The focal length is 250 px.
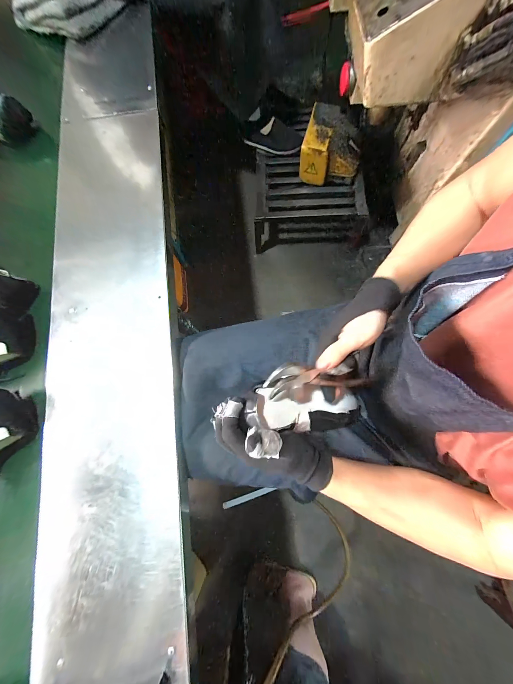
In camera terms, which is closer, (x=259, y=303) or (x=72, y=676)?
(x=72, y=676)

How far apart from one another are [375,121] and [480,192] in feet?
3.001

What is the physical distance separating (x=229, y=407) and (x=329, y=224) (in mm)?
1206

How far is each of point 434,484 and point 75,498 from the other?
519 millimetres

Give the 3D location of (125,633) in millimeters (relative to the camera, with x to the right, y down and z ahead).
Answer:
(-184, 411, 346)

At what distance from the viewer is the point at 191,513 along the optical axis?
100.7cm

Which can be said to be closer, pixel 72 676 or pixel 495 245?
pixel 495 245

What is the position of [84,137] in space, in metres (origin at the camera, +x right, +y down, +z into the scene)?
(-0.416, -0.496, 0.595)

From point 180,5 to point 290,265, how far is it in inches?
36.42

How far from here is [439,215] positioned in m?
0.348

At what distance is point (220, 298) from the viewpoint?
3.970 feet

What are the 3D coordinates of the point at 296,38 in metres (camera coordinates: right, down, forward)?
(0.145, -1.104, 0.892)

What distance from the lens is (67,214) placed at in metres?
0.485

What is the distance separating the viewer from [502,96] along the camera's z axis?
0.618m

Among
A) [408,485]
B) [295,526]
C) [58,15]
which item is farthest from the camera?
[295,526]

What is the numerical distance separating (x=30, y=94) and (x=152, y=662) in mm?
2023

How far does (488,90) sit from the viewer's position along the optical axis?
0.574 m

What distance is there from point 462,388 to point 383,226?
1.147 m

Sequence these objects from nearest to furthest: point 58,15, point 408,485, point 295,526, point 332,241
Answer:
point 408,485 < point 58,15 < point 295,526 < point 332,241

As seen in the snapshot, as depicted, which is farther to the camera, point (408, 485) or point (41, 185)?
point (41, 185)

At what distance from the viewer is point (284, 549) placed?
980 millimetres

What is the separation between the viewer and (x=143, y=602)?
0.354 meters

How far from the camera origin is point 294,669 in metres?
0.572
